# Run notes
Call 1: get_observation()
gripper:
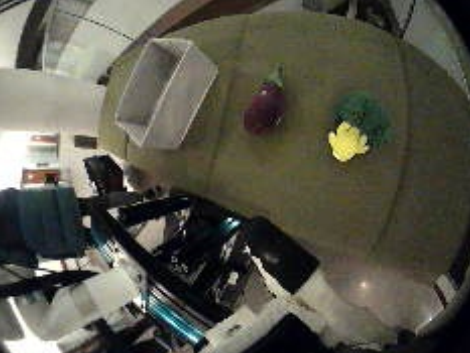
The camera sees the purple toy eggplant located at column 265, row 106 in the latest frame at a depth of 0.320 m.
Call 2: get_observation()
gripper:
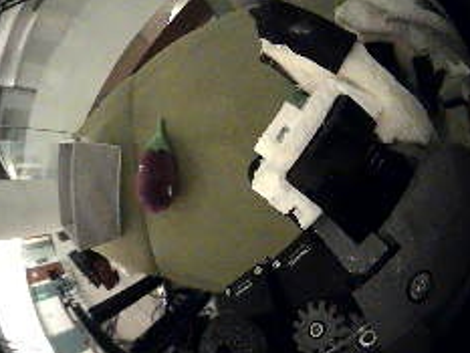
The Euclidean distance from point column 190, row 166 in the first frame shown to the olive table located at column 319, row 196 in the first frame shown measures 0.427 m.
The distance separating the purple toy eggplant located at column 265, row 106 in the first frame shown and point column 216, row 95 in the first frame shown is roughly 0.232 m.
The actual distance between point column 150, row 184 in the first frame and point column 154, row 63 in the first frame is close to 1.126 m.
